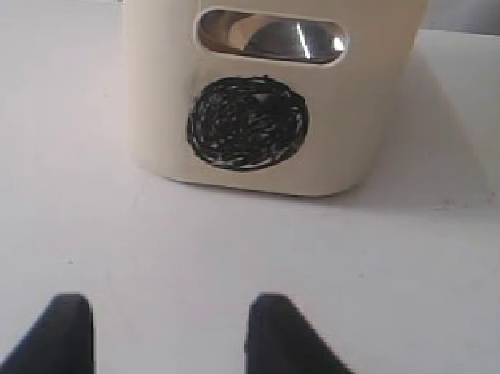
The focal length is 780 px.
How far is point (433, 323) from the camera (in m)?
0.392
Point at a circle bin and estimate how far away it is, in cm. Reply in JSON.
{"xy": [224, 119], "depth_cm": 43.7}
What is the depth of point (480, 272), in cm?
42.9
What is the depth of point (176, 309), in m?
0.384
